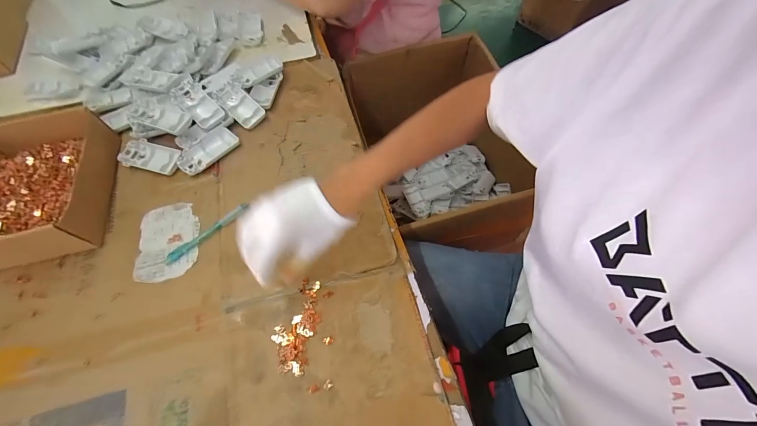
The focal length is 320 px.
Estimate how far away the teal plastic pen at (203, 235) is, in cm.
45.3
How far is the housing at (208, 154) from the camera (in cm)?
51.4
